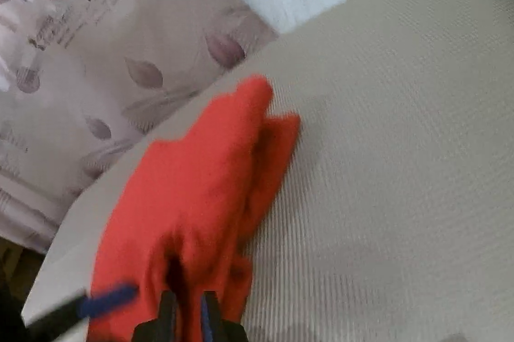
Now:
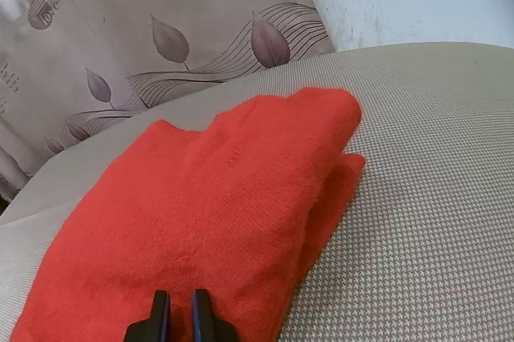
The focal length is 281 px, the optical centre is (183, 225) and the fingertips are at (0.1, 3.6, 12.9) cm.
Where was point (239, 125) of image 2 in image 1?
[203, 128]
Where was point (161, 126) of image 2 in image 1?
[157, 145]
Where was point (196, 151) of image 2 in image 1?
[180, 160]
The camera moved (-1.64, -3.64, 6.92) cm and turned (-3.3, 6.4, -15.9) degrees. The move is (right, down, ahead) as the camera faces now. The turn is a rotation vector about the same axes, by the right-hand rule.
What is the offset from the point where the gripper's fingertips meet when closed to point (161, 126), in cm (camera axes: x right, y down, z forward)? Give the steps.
Match in image 1: (157, 145)
Lens distortion: too large to triangulate
Depth ≈ 26.5 cm
Right of the camera ≈ -2.3 cm
Down from the camera ≈ -9.8 cm
Offset = (right, down, depth) - fingertips = (-2.3, -9.8, 26.5) - (0.1, 3.6, 12.9) = (-2.4, -13.4, 13.6) cm
Between the fingers? no
